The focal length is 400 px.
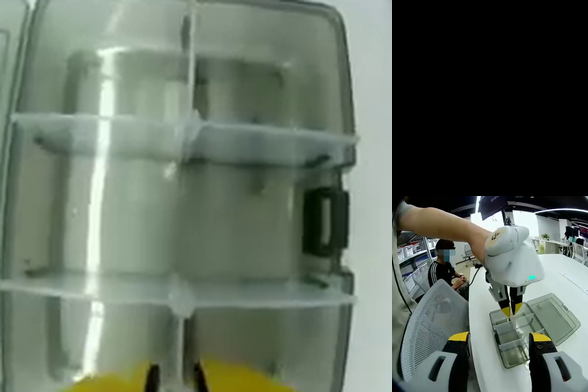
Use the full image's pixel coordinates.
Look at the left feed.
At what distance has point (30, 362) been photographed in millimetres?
135

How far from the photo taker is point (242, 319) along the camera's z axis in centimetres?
16.7

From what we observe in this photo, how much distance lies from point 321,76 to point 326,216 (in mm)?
61

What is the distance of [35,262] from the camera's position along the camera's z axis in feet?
0.472

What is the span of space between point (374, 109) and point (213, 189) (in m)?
0.093

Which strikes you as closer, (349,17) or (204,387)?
(204,387)

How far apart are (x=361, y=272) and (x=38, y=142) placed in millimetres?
152

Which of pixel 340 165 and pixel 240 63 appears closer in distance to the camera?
pixel 340 165

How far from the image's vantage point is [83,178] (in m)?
0.167

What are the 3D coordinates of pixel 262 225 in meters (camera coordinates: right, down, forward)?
(0.029, 0.013, 0.173)

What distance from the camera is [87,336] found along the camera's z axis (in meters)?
0.160

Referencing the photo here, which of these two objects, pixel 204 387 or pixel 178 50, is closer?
pixel 204 387

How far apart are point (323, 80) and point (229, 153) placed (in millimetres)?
51

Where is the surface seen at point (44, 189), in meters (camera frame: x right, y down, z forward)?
(-0.060, -0.003, 0.151)

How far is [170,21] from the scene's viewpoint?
0.492 ft

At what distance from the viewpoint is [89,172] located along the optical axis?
0.167 meters

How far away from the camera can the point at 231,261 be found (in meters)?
0.170

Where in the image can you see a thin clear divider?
[185, 180]
